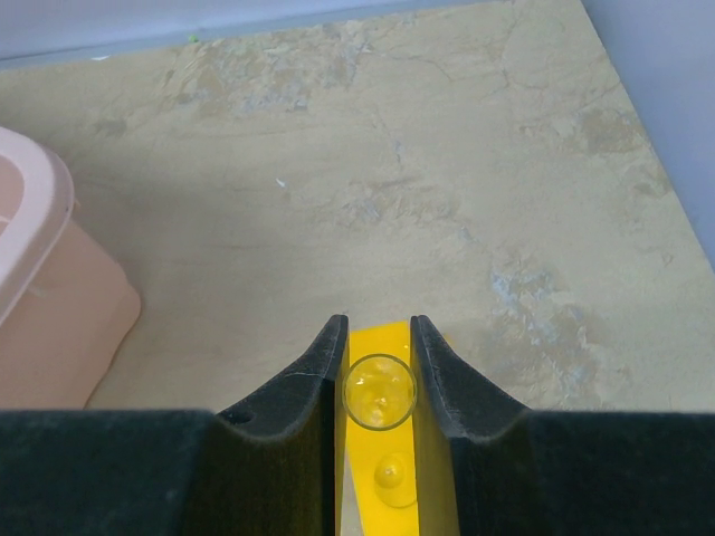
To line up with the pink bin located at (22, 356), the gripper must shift left.
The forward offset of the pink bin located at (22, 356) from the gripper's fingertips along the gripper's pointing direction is 0.8 in.
